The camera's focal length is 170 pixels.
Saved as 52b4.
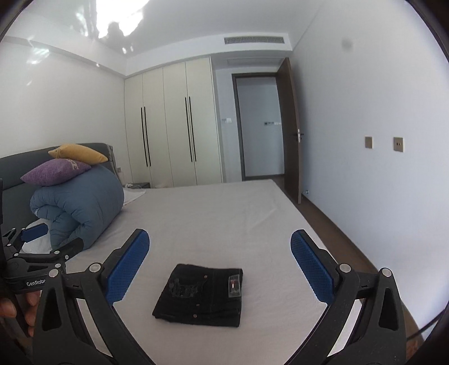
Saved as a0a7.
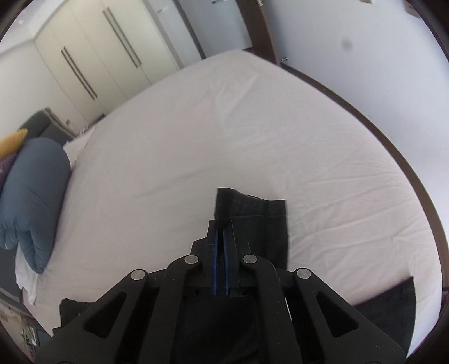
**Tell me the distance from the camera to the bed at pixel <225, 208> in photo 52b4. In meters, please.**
The depth is 1.26m.

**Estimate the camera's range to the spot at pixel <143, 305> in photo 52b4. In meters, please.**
The spot at pixel <143, 305> in photo 52b4 sits about 0.43m away.

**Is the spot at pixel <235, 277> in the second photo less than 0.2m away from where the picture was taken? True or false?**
True.

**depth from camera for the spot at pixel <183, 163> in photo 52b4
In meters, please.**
Maybe 3.02m.

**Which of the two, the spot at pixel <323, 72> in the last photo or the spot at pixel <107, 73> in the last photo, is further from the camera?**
The spot at pixel <107, 73> in the last photo sits farther back.

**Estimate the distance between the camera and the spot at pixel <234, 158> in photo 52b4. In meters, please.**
Roughly 3.42m.

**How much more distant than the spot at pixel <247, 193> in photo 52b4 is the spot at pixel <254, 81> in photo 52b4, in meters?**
The spot at pixel <254, 81> in photo 52b4 is 1.67m farther back.

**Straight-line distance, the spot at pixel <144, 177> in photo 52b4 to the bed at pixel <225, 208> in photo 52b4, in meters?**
2.45m or so.

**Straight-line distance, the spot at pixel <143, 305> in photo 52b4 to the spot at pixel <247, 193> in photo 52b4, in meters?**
About 1.29m apart.

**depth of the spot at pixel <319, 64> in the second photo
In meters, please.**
The camera is 1.31m from the spot at pixel <319, 64> in the second photo.

